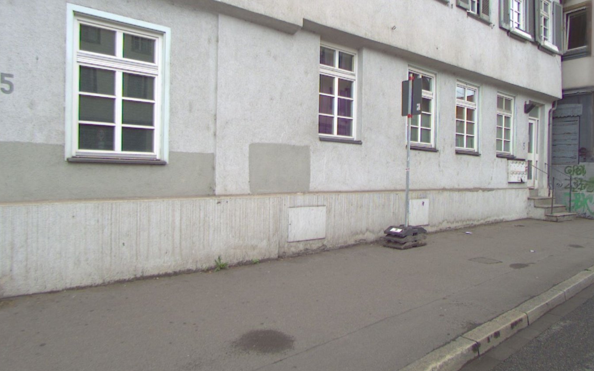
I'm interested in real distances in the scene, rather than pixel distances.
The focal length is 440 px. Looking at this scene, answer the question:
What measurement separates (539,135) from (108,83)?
13062mm

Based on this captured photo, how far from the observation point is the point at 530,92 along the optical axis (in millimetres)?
13033

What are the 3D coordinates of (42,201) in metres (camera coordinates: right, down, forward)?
(-2.76, 0.17, 4.65)

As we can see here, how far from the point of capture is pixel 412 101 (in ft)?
31.4

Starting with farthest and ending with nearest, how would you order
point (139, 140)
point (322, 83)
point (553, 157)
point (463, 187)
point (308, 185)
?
point (553, 157), point (463, 187), point (322, 83), point (308, 185), point (139, 140)

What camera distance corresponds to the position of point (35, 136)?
472 cm

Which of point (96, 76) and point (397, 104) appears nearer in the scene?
point (96, 76)

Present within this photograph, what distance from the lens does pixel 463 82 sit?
35.3 ft

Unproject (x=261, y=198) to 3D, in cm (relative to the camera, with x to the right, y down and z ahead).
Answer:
(-54, 18, 652)

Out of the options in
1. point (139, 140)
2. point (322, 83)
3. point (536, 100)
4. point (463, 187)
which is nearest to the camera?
point (139, 140)

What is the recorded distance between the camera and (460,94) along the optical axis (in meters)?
10.9

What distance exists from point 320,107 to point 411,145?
2390 millimetres

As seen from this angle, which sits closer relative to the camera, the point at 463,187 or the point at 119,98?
the point at 119,98

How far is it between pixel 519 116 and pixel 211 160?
10085mm

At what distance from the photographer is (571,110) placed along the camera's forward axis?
46.6ft

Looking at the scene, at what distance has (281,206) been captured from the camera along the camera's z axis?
6817 millimetres

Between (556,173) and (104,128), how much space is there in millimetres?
14347

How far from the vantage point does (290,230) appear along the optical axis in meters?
6.96

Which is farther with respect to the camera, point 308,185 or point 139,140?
point 308,185

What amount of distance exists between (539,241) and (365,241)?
11.4ft

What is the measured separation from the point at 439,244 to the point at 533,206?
6.47 meters

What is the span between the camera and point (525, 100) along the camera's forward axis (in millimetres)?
12757

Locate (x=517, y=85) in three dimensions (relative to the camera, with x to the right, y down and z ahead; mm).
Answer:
(6124, -2669, 12269)
